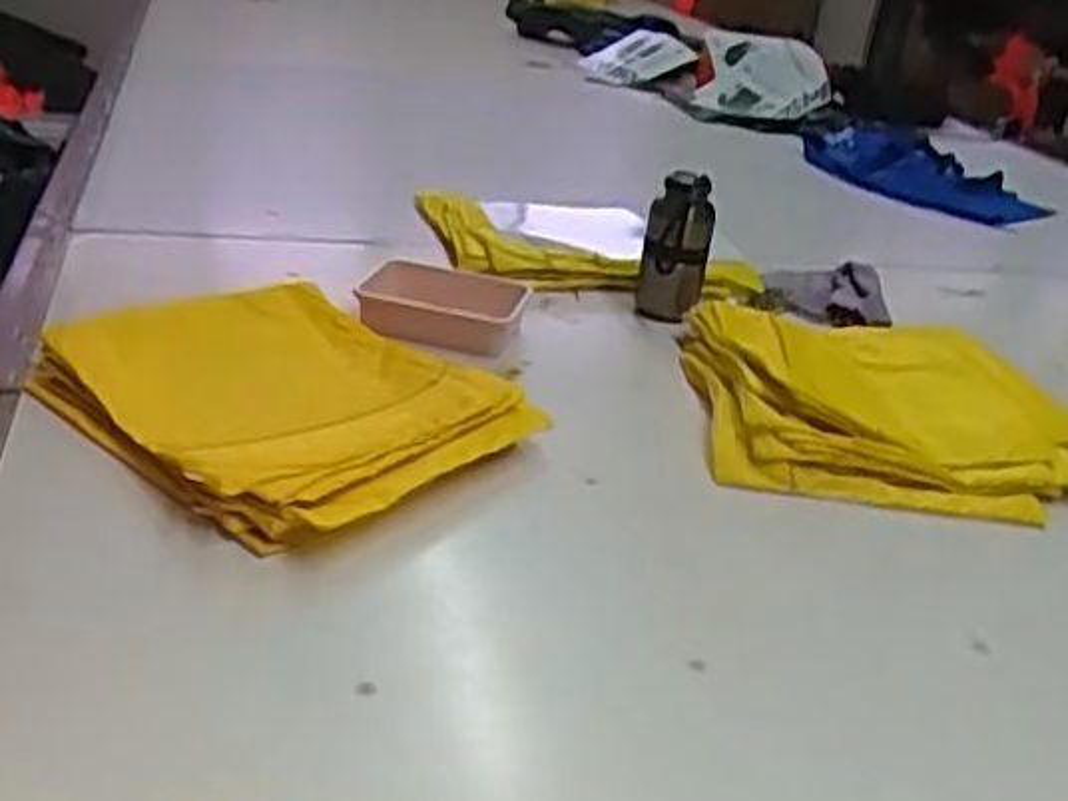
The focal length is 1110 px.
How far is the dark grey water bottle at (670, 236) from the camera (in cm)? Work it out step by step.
Edges: (690, 171), (662, 321)
Physical size ≈ 19.0 cm
Apparent size = √((690 - 662)² + (321 - 171)²) = 153 px
Distance from the camera = focal length × physical size / apparent size = 1110 × 19.0 / 153 = 137.8 cm
